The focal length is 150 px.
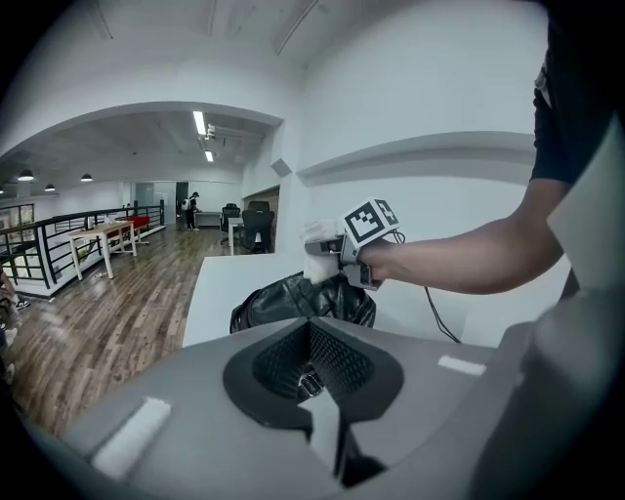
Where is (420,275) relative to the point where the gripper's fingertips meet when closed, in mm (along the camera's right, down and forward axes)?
(158, -13, 76)

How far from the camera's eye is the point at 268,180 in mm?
2633

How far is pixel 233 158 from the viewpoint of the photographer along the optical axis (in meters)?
4.679

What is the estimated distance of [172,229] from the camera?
4.231m

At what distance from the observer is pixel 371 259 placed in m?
0.239

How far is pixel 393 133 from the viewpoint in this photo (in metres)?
0.599

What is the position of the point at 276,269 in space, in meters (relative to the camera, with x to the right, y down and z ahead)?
(-0.151, 0.099, 0.695)

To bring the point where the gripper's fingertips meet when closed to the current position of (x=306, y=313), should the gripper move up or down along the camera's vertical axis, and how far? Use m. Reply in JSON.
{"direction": "down", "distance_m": 0.104}

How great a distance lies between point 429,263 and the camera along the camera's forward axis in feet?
0.571

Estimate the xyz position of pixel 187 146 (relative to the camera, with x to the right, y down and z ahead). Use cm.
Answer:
(-434.2, -367.8, 379.7)

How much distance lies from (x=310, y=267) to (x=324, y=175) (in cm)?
128.2

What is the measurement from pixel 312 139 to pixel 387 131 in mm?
836

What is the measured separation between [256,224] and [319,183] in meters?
1.242

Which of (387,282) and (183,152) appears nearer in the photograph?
(387,282)

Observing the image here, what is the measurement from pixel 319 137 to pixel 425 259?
1.405 m

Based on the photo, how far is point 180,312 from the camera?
3.690 ft

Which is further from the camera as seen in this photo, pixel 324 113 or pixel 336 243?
pixel 324 113

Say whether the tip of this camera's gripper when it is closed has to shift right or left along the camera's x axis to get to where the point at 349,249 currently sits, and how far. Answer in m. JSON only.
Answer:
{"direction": "right", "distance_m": 0.062}

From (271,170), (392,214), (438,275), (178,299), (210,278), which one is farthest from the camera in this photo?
(271,170)

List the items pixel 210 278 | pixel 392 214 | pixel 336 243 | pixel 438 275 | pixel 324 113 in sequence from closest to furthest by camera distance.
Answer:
pixel 438 275, pixel 392 214, pixel 336 243, pixel 210 278, pixel 324 113

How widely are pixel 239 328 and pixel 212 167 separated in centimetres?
623.3

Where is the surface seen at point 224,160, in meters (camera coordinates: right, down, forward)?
(-3.123, -3.272, 4.572)

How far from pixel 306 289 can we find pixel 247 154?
6.056 metres

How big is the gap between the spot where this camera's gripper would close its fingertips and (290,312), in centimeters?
26.4

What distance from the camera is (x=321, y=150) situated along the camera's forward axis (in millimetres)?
1128

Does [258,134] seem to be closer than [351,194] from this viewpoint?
No

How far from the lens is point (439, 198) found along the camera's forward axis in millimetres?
575
